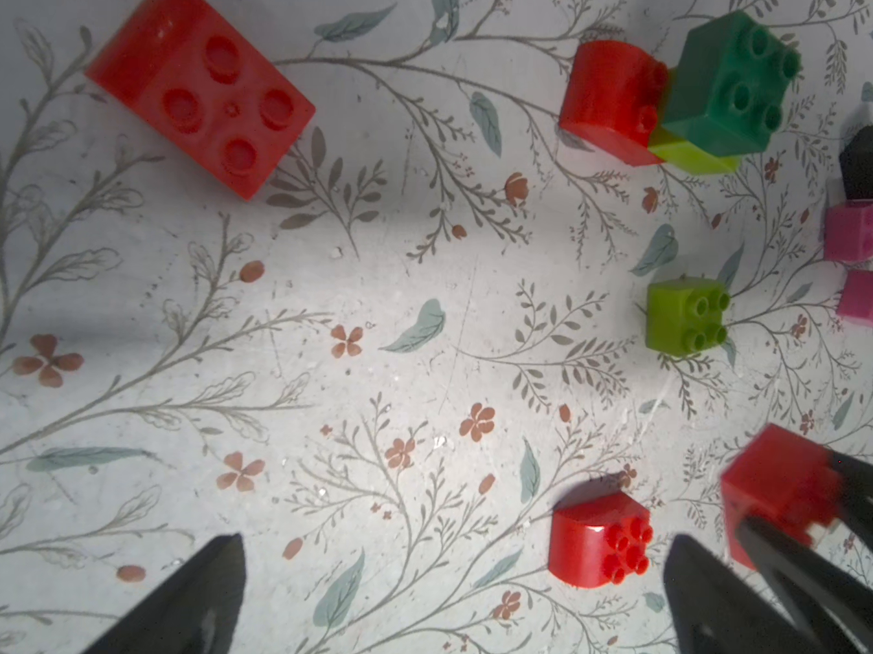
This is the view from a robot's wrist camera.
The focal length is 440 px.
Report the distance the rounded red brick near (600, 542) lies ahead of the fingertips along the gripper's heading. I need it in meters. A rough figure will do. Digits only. 0.08
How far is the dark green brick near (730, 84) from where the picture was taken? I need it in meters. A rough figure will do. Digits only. 0.14
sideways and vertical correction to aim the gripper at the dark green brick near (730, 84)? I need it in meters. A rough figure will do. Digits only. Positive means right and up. [0.09, 0.09]
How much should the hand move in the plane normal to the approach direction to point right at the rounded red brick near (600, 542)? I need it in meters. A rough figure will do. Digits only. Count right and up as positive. [0.07, -0.10]
